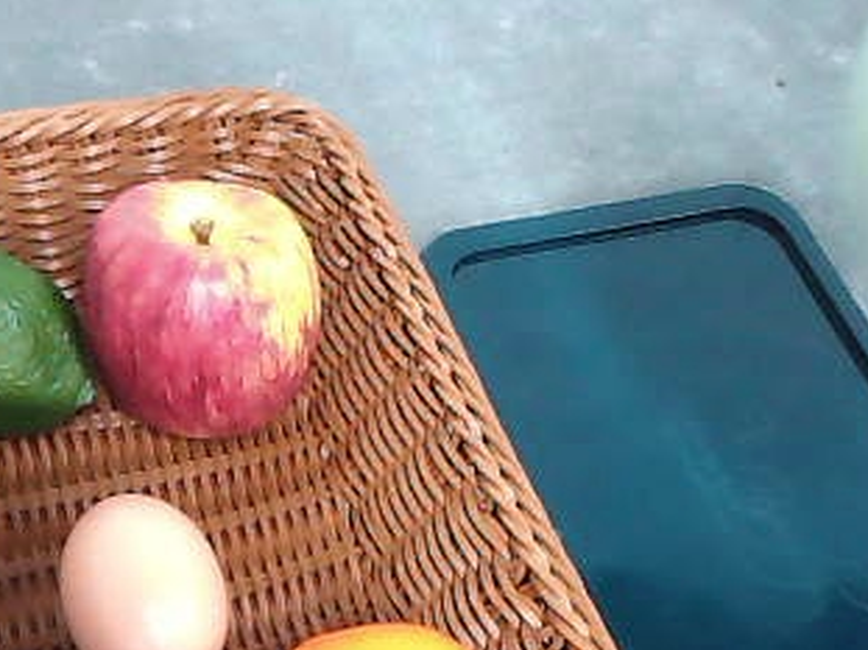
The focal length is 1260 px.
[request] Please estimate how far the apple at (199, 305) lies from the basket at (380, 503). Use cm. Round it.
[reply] 8cm
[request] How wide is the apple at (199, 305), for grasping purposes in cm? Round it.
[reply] 7cm
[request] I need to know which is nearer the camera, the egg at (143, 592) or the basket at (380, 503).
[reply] the egg
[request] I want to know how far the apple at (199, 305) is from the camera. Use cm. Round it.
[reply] 35cm
